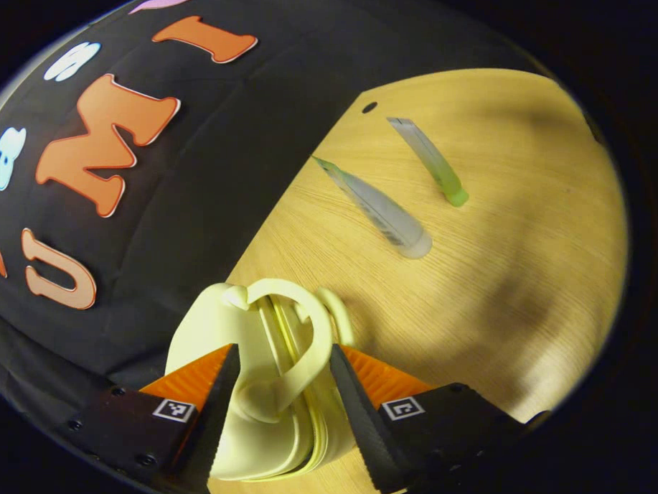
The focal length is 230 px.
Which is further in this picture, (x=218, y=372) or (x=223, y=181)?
(x=223, y=181)

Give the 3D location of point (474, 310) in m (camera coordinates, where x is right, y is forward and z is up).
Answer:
(0.131, 0.165, -0.060)

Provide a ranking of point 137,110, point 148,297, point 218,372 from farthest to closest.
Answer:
1. point 148,297
2. point 137,110
3. point 218,372

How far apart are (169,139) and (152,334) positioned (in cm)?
63.9

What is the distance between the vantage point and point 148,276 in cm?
44.5

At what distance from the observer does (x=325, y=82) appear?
0.479 meters

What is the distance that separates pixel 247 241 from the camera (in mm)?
562

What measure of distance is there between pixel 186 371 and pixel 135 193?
0.487 metres

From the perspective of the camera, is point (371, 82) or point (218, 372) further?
point (371, 82)

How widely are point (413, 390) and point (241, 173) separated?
533 millimetres

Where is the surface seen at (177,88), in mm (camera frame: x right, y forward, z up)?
(-301, 302, 404)

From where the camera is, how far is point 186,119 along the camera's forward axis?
0.353 meters

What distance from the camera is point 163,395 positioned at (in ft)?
0.195

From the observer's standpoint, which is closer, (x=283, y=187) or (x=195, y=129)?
(x=195, y=129)

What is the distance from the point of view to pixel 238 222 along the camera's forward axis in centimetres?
52.7

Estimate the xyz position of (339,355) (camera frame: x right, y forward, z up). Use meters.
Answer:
(0.009, 0.120, -0.071)

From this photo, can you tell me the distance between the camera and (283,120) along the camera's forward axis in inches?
18.46

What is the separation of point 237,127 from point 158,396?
0.542 m

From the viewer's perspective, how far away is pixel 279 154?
504 mm

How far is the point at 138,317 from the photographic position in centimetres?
45.8

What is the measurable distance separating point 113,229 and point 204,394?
1.757 feet

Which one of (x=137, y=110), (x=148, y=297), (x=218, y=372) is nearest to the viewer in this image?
(x=218, y=372)

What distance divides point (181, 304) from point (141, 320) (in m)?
0.152
